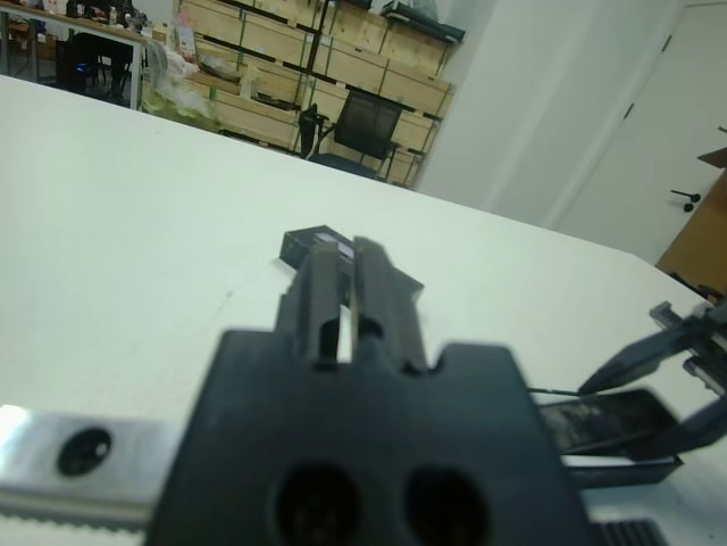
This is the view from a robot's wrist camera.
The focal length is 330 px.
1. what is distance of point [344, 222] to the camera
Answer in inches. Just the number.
16.4
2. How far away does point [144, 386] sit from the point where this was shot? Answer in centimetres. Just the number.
15.2
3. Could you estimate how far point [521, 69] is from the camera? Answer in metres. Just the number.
2.440
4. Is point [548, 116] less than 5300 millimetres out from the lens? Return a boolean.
True
